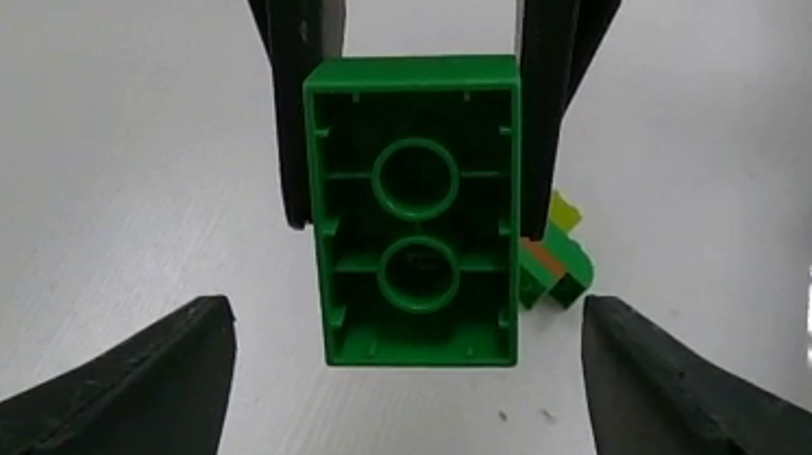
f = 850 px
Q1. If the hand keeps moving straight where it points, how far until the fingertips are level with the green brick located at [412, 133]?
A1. 1.1 cm

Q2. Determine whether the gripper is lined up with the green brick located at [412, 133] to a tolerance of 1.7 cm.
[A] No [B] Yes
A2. [A] No

